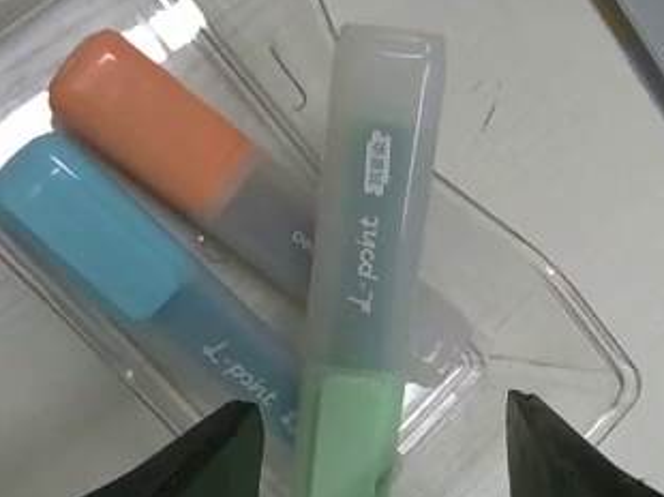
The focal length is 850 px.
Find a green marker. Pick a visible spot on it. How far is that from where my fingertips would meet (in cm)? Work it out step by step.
Where the fingertips would meet: at (383, 415), depth ≈ 14.9 cm
Green marker: at (388, 69), depth ≈ 16.5 cm
Forward = object depth − fingertip depth = 16.5 − 14.9 = 1.6 cm
Right of the fingertips ≈ 0.0 cm
Down from the fingertips ≈ -6.5 cm
Straight-line distance = √(forward² + right² + down²) = √(1.6² + 0.0² + (-6.5)²) = 6.7 cm
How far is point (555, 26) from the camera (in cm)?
25.2
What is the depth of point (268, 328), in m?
0.21
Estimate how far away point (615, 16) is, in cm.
28.1
